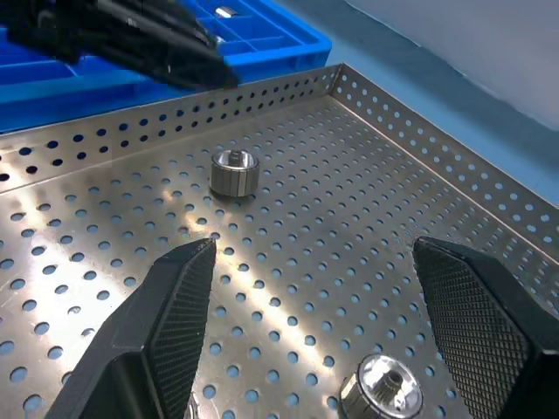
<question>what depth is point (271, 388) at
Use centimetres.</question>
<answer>18.5 cm</answer>
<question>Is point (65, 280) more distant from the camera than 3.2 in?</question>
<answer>yes</answer>
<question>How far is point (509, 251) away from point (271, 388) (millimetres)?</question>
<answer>259 mm</answer>
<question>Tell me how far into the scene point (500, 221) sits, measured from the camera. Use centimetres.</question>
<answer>34.2 cm</answer>
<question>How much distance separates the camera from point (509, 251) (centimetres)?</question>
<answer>31.4 cm</answer>
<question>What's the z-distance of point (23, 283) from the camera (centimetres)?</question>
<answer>19.0 cm</answer>
